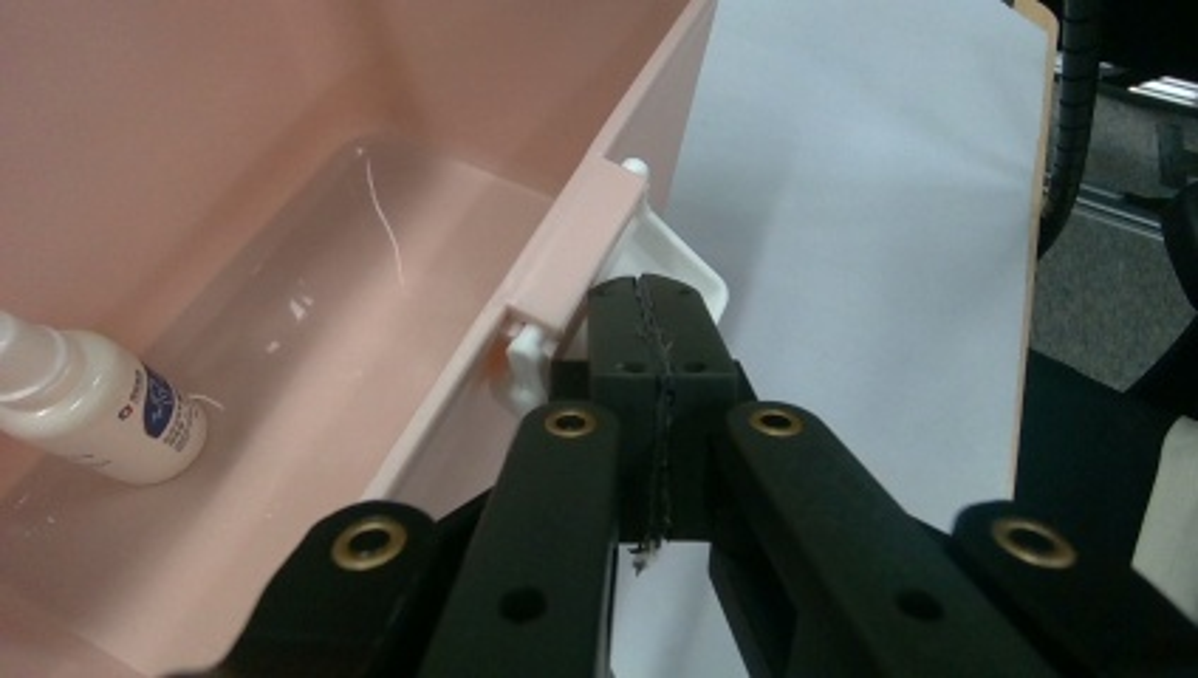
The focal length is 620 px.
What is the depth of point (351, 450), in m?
0.20
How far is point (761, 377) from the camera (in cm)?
22.7
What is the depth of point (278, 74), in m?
0.23
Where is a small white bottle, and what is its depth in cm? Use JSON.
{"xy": [97, 411], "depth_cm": 15.5}
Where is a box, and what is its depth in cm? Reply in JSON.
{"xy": [283, 255], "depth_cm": 23.9}
